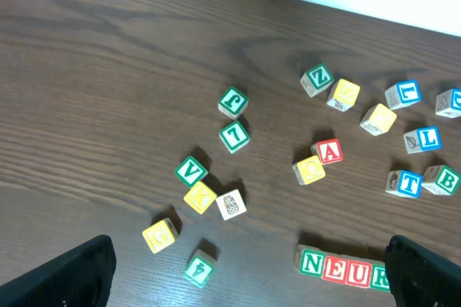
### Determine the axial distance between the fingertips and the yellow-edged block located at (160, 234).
About 186 mm.

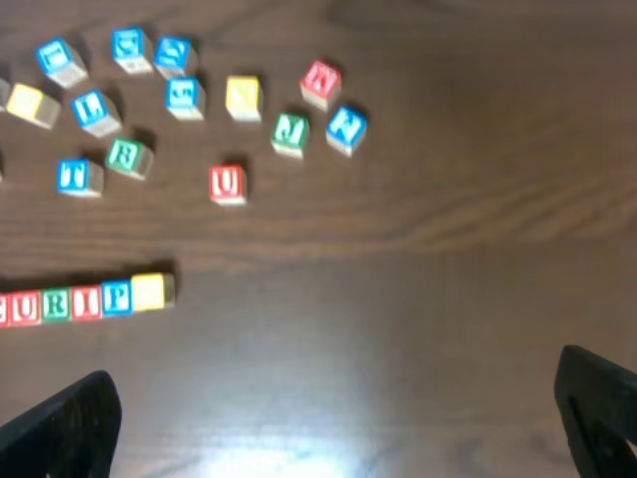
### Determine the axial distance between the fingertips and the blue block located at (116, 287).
About 276 mm.

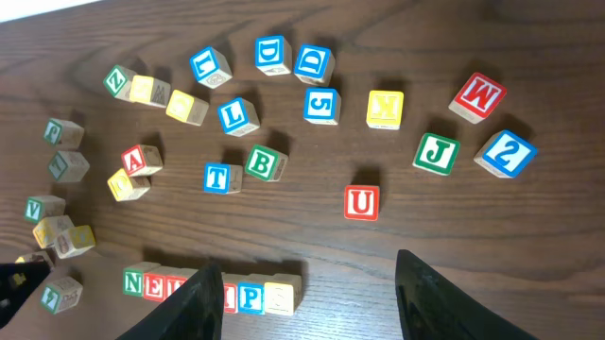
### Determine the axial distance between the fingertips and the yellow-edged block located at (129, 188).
About 246 mm.

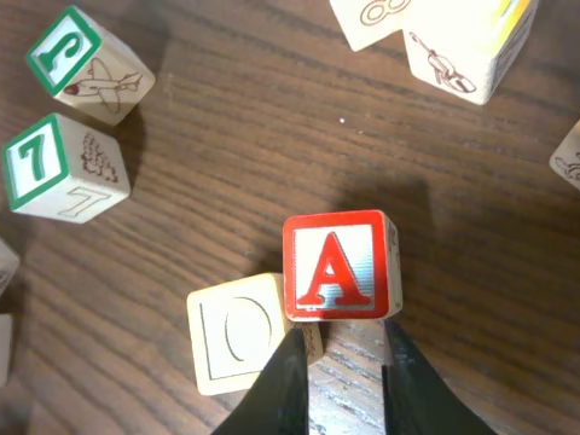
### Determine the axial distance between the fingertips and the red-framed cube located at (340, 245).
About 23 mm.

